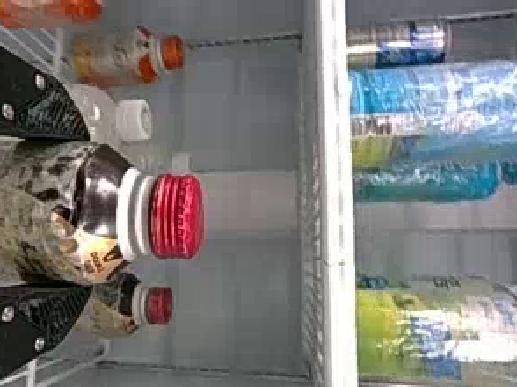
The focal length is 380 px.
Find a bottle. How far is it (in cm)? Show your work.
Pixel: (129, 57)
Edge pixels: (74, 61), (183, 52)
Apparent size = √((183 − 74)² + (61 − 52)²) = 109 px
Actual size ≈ 12.7 cm
Depth = focal length × actual size / apparent size = 380 × 12.7 / 109 = 44.3 cm
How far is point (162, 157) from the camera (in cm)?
40.2
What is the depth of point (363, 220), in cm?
50.1
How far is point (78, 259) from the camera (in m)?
0.154
